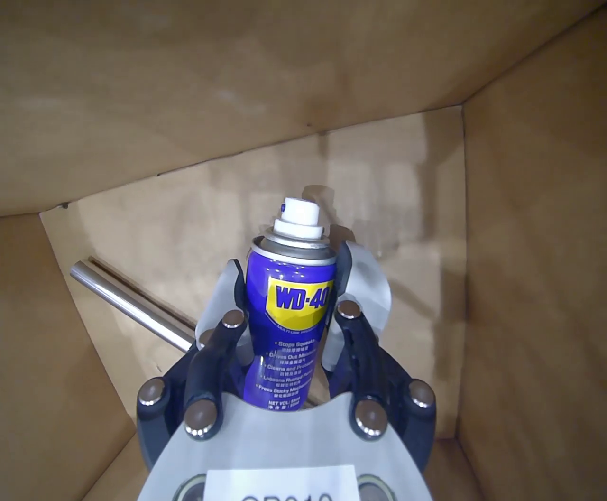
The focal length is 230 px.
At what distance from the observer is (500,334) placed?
0.102 meters

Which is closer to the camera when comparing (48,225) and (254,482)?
(254,482)

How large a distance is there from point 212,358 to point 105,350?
0.190m

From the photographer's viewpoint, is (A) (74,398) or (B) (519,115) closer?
(B) (519,115)

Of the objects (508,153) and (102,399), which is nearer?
(508,153)

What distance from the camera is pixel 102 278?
0.163 meters

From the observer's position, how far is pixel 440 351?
0.467 feet

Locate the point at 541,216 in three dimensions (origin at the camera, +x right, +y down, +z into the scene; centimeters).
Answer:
(8.2, -1.2, 7.2)

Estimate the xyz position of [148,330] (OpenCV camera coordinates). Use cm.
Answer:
(-11.6, 6.1, 17.7)

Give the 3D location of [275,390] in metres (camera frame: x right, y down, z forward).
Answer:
(-0.010, 0.062, 0.103)

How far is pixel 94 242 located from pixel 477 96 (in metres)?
0.245

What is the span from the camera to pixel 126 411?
21.5 centimetres

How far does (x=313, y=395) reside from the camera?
0.170 meters

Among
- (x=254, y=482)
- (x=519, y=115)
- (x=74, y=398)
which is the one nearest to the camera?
(x=254, y=482)

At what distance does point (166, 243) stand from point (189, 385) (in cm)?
11.3

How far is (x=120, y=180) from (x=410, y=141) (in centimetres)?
16.6

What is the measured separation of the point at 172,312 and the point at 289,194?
0.122 meters

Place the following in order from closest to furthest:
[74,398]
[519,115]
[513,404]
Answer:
[519,115]
[513,404]
[74,398]

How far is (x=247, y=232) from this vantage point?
0.141m

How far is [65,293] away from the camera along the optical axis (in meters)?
0.177

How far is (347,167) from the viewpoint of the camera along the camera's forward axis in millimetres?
121

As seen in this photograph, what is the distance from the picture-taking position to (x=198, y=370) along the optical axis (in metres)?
0.069

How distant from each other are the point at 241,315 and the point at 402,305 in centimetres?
9.9
